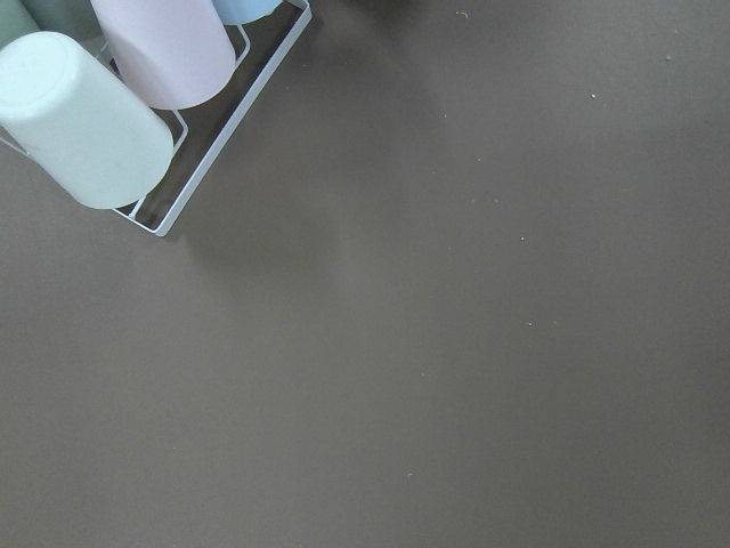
the spot at 390,333 distance to camera: 398 millimeters
straight-line distance the spot at 448,117 to the spot at 381,375: 210 millimeters
distance the spot at 123,448 to the spot at 354,264: 220 millimeters
